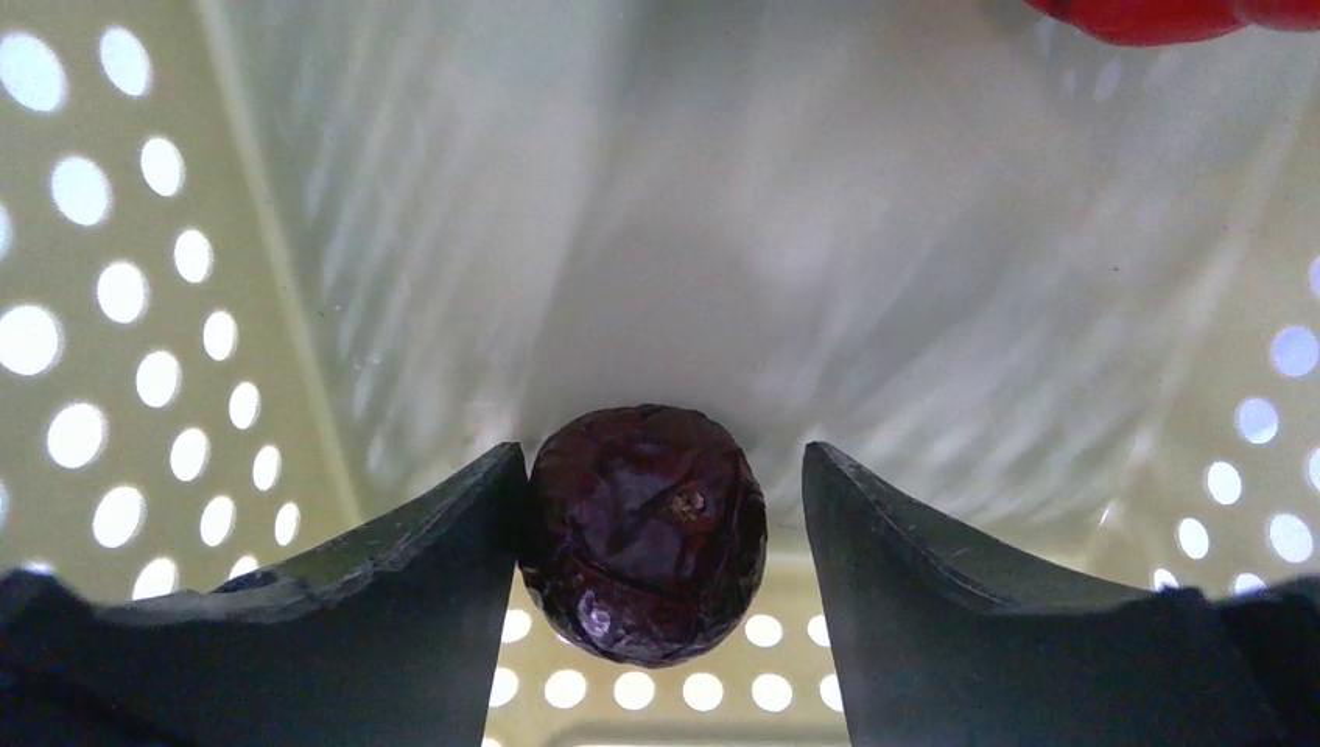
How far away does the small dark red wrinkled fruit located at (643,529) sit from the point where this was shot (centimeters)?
12.1 cm

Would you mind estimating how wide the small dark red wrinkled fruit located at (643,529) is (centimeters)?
4.8 cm

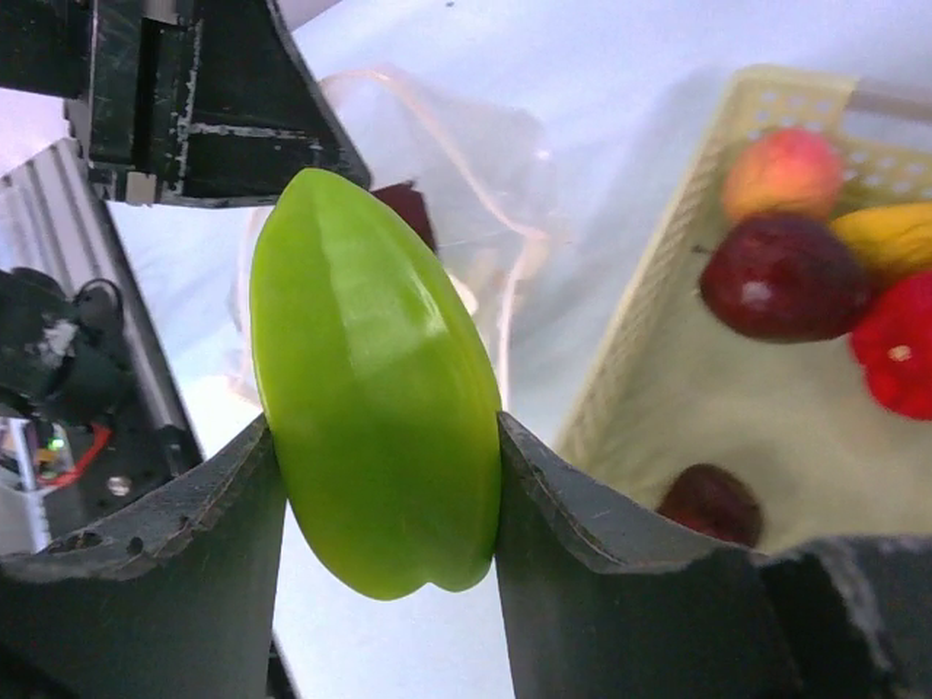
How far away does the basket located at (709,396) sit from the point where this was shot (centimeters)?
38.0 cm

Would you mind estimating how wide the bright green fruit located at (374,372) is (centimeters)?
4.6 cm

